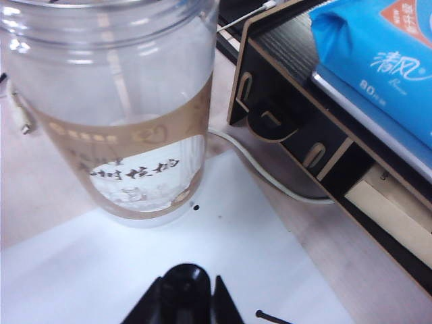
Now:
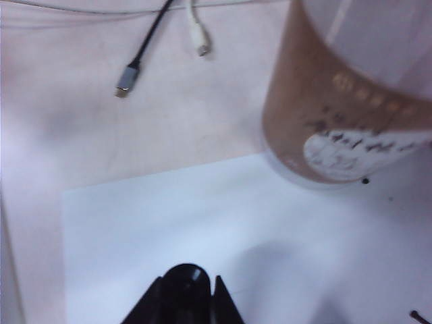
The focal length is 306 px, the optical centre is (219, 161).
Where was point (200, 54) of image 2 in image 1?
[24, 132]
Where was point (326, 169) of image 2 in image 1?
[131, 204]
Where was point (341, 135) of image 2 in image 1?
[101, 170]
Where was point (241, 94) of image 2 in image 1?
hidden
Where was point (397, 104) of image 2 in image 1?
[98, 134]
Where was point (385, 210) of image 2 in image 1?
[217, 228]
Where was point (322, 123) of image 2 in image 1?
[83, 164]
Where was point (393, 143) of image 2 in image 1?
[142, 166]
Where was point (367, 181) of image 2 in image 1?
[198, 207]
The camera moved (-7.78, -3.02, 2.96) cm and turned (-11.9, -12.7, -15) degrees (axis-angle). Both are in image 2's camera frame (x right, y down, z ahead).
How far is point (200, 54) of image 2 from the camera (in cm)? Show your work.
Match in image 1: (24, 132)
Lens distortion: small
Without the rotation = (24, 132) rotated by (11.9, 12.7, 15) degrees = (121, 33)
Parallax in x = 121 - 200 = -79 px
Pixels from centre = 121 - 219 = -98 px
Depth = (focal length * move right - pixels from centre * move ahead) / parallax = (306 * (-7.78) - (-98) * 2.96) / (-79) = (-2380.68 - (-290.08)) / (-79) = -2090.6 / (-79) = 26.5 cm
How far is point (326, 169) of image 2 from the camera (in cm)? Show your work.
Match in image 1: (131, 204)
Lens distortion: small
Without the rotation = (131, 204) rotated by (11.9, 12.7, 15) degrees = (201, 126)
Parallax in x = 201 - 326 = -125 px
Pixels from centre = 201 - 219 = -18 px
Depth = (focal length * move right - pixels from centre * move ahead) / parallax = (306 * (-7.78) - (-18) * 2.96) / (-125) = (-2380.68 - (-53.28)) / (-125) = -2327.4 / (-125) = 18.6 cm
